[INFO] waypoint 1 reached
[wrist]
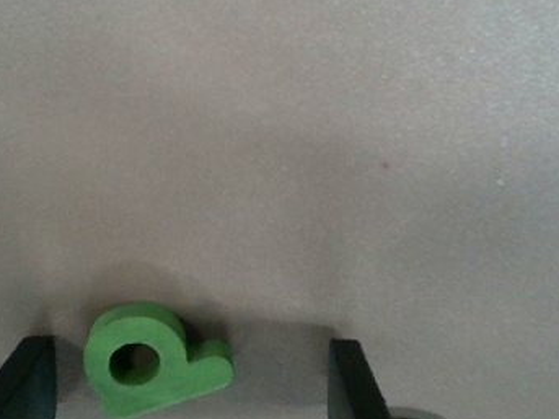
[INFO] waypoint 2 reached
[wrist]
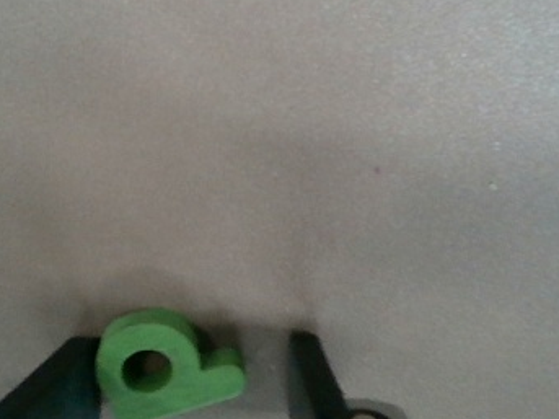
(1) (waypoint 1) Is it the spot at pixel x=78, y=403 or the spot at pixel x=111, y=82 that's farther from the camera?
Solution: the spot at pixel x=78, y=403
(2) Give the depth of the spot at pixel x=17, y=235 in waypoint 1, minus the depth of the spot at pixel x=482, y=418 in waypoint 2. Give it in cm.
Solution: -2.6 cm
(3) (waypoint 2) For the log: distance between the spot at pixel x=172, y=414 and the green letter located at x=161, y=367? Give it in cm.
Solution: 1.4 cm
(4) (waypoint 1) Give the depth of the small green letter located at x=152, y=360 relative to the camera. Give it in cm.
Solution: 15.2 cm
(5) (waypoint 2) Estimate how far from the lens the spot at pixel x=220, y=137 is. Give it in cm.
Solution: 14.1 cm
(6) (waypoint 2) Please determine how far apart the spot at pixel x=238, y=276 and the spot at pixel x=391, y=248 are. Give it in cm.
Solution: 3.7 cm
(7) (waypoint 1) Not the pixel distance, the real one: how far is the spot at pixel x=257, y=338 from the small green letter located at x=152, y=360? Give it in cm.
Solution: 2.6 cm
